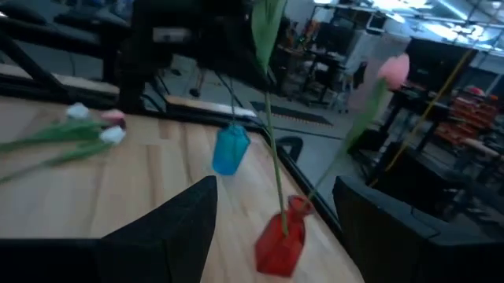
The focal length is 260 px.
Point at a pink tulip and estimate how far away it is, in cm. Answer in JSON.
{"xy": [394, 70], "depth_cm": 31.2}
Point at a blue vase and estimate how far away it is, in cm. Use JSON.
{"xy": [233, 141], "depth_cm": 50.2}
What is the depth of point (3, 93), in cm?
50.9
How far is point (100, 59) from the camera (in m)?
0.872
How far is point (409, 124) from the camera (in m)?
3.237
